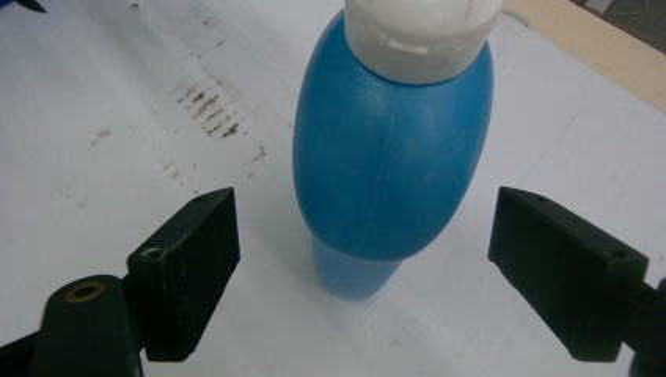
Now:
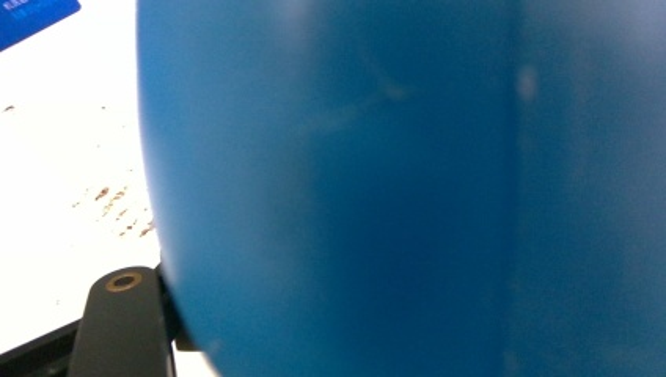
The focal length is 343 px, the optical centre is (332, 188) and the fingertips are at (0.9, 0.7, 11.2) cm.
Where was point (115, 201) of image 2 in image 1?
[207, 106]
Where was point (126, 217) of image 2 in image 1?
[214, 120]
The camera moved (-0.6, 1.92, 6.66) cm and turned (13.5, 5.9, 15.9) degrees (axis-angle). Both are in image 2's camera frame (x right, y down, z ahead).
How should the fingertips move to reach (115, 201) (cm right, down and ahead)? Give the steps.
Match in image 1: (207, 106)
Lens distortion: small
Corrected for the turn = (207, 106) rotated by (-13.5, -5.9, -15.9) degrees = (161, 229)
Parallax in x = 161 − 115 = 46 px
Pixels from centre = 161 − 332 = -171 px
Depth = (focal length × move right − pixels from centre × move ahead) / parallax = (343 × (-0.6) − (-171) × 6.66) / 46 = (-205.8 − (-1138.86)) / 46 = 933.06 / 46 = 20.3 cm
Right of the camera ≈ -13.0 cm
Down from the camera ≈ 0.8 cm
Offset = (right, down, depth) − fingertips = (-13.0, 0.8, 20.3) − (0.9, 0.7, 11.2) = (-13.9, 0.1, 9.1) cm
Would closing now pinch that exact spot? no
